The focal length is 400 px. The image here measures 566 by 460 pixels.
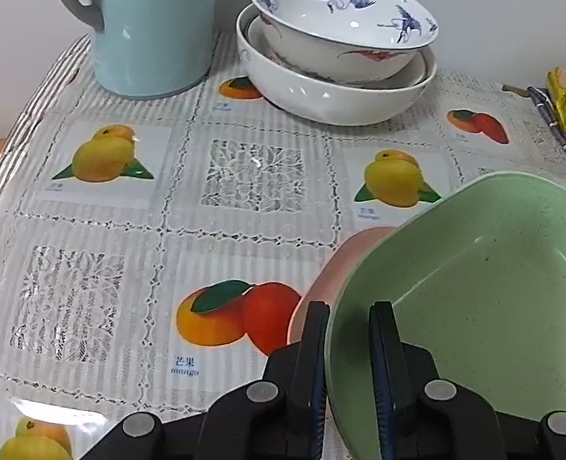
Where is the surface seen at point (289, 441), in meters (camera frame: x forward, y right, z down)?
(0.071, 0.000, 0.041)

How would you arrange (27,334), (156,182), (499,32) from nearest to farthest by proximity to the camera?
(27,334) → (156,182) → (499,32)

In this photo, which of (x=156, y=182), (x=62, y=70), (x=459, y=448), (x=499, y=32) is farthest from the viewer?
(x=499, y=32)

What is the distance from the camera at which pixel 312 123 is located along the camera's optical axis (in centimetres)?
36.5

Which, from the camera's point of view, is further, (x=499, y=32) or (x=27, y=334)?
(x=499, y=32)

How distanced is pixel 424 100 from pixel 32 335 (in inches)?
17.10

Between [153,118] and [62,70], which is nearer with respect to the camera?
[153,118]

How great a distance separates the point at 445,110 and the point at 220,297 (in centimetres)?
32.3

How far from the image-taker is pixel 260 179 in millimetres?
313

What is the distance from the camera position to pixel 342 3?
38.8cm

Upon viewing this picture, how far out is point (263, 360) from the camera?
0.23 metres

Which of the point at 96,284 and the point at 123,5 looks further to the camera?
the point at 123,5

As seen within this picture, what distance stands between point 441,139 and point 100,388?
1.198ft

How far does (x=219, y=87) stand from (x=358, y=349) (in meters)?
0.32

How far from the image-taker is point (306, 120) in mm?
366

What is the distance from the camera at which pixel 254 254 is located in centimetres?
27.3

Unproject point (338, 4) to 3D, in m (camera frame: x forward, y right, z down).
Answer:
(0.389, 0.054, -0.248)

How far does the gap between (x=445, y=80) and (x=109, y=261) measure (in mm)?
433

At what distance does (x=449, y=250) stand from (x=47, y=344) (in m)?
0.24

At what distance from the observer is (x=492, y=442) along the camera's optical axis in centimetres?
5.7

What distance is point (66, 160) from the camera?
0.976 feet

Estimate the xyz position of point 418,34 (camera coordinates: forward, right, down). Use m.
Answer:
(0.339, 0.126, -0.190)

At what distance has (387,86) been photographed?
34.0cm
